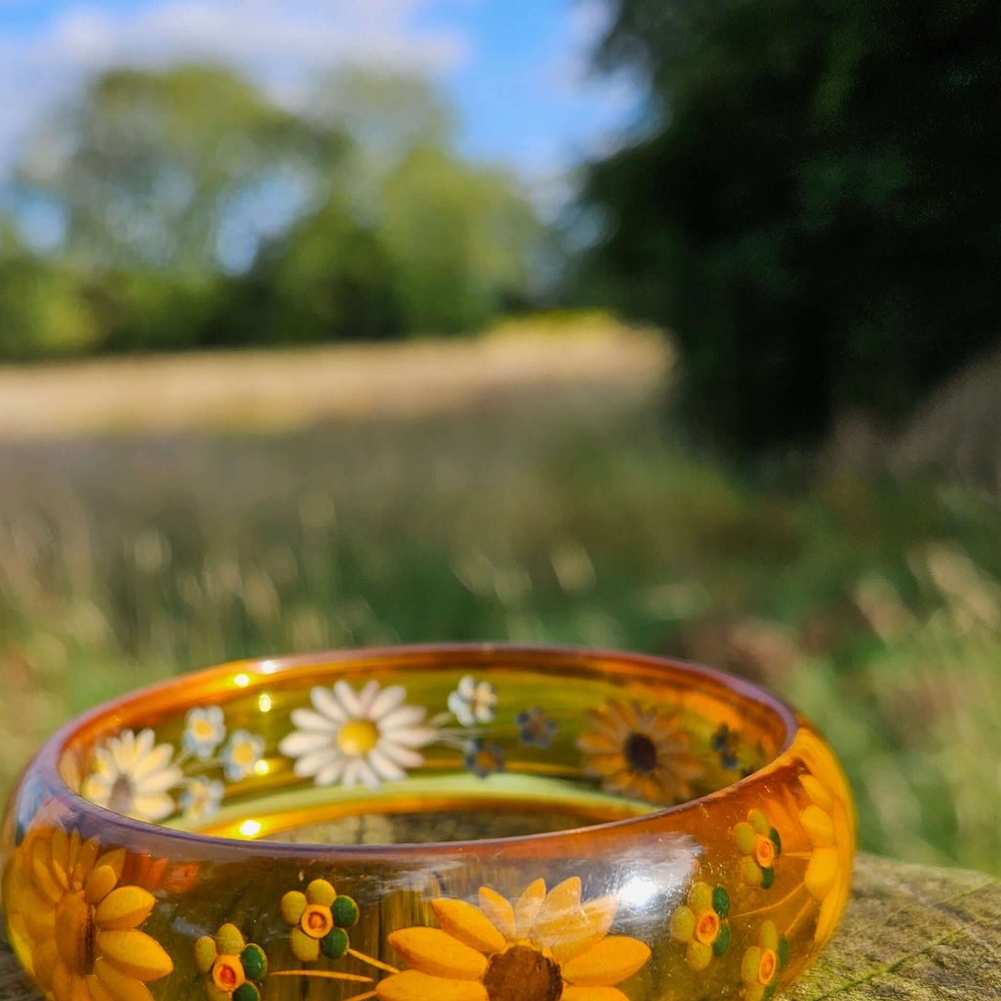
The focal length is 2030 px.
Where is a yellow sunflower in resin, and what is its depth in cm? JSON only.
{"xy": [516, 982], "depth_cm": 17.6}
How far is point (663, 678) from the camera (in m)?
0.242
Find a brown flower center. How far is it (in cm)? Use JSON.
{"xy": [75, 932], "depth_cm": 18.7}
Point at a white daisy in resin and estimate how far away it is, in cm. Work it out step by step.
Location: (357, 736)
Edge pixels: (280, 742), (437, 730)
Size in pixels = √((437 - 280)² + (742 - 730)²) = 157 px
Actual size ≈ 2.0 cm
Distance = focal length · actual size / size in pixels = 2030 · 2.0 / 157 = 25.9 cm
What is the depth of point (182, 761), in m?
0.248
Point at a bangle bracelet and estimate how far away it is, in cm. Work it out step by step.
Location: (424, 867)
Edge pixels: (4, 888), (852, 845)
Size in pixels = √((852 - 4)² + (888 - 845)²) = 849 px
Actual size ≈ 7.7 cm
Distance = focal length · actual size / size in pixels = 2030 · 7.7 / 849 = 18.4 cm
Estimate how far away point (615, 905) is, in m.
0.178
